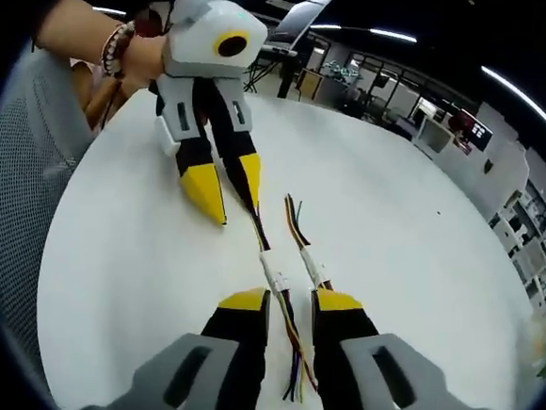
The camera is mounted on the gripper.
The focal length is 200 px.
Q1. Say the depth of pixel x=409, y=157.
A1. ~21.9in

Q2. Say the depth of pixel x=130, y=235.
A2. ~5.0in

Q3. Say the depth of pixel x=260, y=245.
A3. ~6.2in

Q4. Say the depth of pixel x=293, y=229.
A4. ~7.0in

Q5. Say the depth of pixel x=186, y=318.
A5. ~4.0in

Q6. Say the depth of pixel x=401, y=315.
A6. ~5.3in

